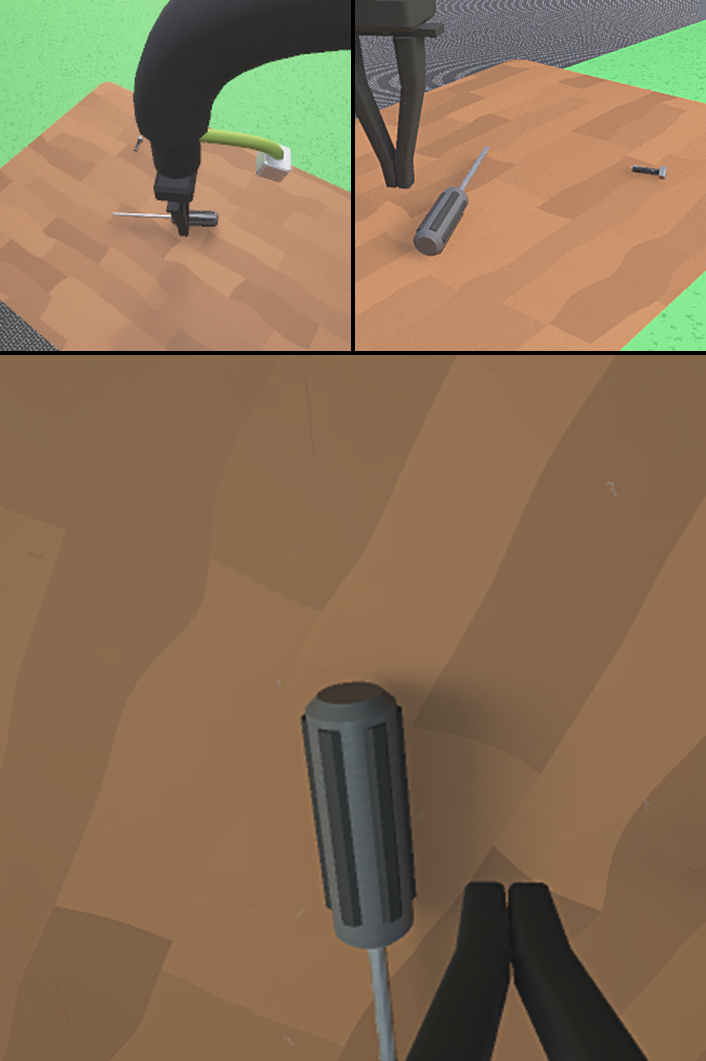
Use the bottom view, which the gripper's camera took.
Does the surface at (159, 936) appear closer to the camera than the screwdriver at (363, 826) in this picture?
No
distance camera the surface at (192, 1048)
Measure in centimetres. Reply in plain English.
In this image, the depth of the surface at (192, 1048) is roughly 21.9 cm.
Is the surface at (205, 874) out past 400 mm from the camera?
No
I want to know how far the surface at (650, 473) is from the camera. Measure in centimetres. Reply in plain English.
The range from the camera to the surface at (650, 473) is 14.2 cm.
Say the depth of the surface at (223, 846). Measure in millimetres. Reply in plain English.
The distance from the camera to the surface at (223, 846) is 191 mm.
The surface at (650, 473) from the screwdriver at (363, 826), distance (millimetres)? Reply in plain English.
distance from the surface at (650, 473) to the screwdriver at (363, 826) is roughly 101 mm
